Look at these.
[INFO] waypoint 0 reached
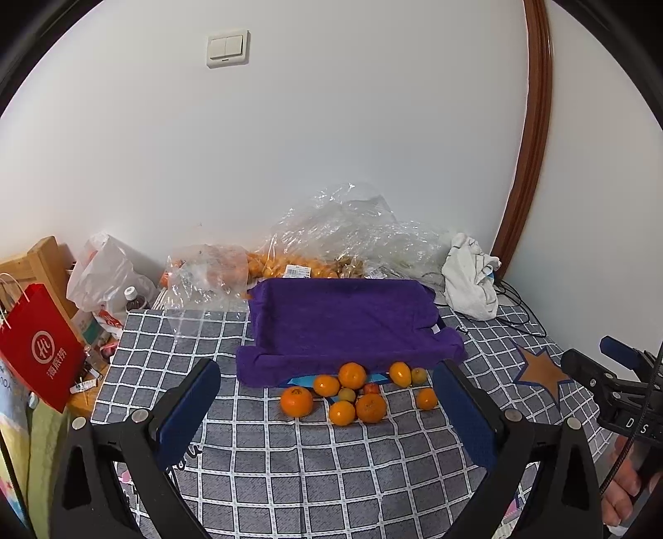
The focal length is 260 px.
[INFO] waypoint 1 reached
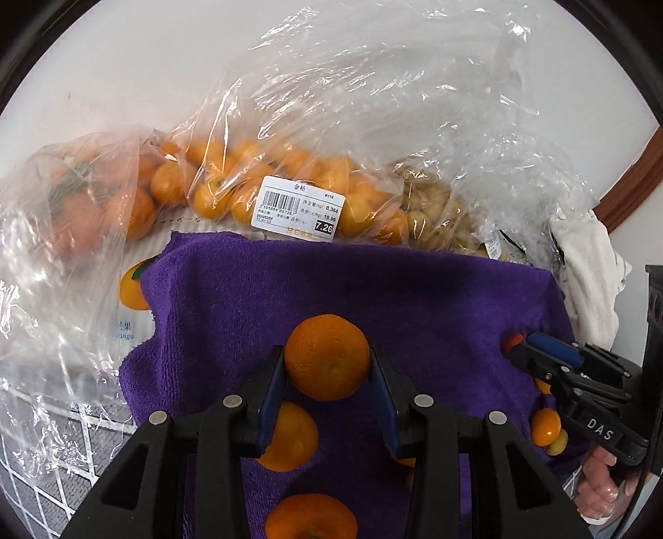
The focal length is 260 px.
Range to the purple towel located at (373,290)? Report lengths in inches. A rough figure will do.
6 inches
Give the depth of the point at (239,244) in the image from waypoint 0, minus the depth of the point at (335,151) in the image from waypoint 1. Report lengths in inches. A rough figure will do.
17 inches
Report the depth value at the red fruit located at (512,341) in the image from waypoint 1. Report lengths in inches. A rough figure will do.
6 inches
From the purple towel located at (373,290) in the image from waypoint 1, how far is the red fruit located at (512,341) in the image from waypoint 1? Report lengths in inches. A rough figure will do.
5 inches
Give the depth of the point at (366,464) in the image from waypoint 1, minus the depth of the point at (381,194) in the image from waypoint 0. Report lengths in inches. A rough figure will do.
-18 inches
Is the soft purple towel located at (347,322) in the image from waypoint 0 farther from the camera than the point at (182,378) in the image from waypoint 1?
yes
